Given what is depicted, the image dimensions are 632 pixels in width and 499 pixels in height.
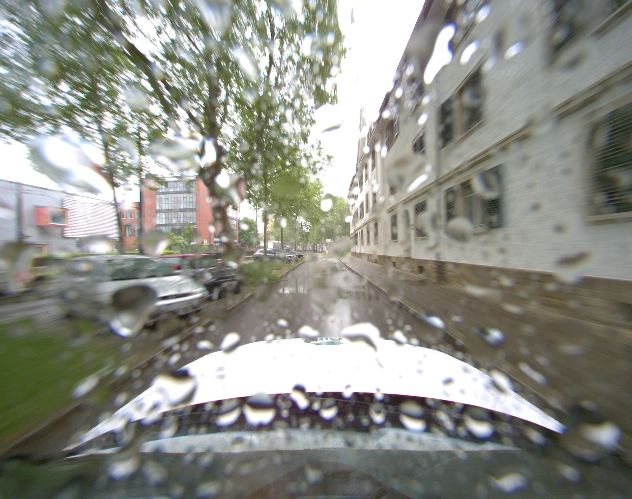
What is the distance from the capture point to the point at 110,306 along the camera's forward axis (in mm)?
4549

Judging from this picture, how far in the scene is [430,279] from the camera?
959 cm

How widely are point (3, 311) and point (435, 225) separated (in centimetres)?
1603

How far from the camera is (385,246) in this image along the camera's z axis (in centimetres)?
1672

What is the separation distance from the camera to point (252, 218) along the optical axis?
76717 mm

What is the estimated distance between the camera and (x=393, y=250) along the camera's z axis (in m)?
14.9

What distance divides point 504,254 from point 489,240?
607 millimetres

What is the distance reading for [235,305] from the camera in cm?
704

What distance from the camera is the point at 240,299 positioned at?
298 inches

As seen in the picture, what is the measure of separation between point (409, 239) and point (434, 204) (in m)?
4.06

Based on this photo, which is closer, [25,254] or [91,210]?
[25,254]

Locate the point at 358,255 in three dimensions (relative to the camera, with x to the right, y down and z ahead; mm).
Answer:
(4799, 966, 29536)

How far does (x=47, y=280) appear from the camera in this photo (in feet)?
32.2

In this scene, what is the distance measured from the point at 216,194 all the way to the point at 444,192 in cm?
989

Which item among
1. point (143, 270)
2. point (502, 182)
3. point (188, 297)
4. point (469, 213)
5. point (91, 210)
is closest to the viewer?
point (143, 270)

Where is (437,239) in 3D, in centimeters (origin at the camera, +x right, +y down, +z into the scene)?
(437, -33, 883)

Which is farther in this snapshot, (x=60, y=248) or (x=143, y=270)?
(x=60, y=248)

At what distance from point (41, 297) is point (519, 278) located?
52.9 ft

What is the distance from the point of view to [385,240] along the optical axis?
1673cm

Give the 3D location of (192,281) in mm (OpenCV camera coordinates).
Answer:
(-2606, 662, 4826)

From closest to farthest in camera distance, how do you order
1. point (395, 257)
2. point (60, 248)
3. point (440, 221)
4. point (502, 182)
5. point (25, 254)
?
point (502, 182)
point (440, 221)
point (395, 257)
point (25, 254)
point (60, 248)

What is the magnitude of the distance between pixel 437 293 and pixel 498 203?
280cm
